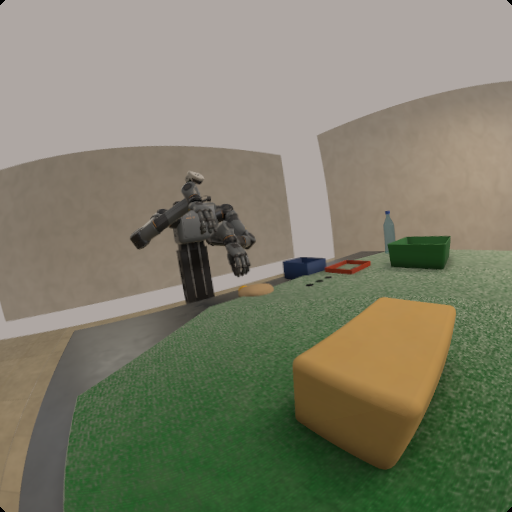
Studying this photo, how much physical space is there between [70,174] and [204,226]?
4.992 m

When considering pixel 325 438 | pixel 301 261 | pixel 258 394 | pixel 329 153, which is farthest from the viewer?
pixel 329 153

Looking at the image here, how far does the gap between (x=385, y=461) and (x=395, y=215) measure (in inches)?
194.24

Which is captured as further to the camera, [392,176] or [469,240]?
[392,176]

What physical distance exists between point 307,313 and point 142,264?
476.7 cm

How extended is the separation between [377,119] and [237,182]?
4044mm

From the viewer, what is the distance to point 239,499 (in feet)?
0.338

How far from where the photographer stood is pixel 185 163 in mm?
4936

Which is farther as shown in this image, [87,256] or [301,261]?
[87,256]

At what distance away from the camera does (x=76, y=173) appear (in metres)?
3.411

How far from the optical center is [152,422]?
0.204 metres

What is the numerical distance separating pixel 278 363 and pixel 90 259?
16.369ft

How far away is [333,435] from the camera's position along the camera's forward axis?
15.6cm

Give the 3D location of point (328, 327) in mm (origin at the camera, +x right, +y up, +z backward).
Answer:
(159, -156, -438)

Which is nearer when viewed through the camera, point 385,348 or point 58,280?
point 385,348

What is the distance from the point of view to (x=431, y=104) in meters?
2.539

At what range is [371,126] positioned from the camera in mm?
3849

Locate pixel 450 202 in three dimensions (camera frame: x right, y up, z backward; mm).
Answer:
(3728, 1025, -2865)

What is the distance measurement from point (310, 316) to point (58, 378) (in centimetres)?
65.2

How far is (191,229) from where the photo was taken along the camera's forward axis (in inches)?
50.92

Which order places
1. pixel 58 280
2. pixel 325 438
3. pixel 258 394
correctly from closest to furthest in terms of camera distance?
1. pixel 325 438
2. pixel 258 394
3. pixel 58 280

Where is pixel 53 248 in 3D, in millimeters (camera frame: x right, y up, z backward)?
(-4370, 162, -3212)

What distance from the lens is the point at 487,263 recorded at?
55.3 centimetres
